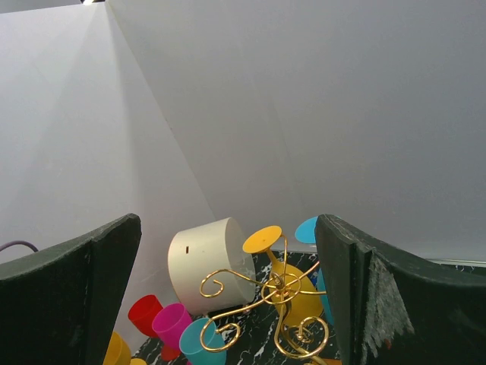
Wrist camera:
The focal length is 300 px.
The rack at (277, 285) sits 27.7 centimeters from the gripper's fingertips.
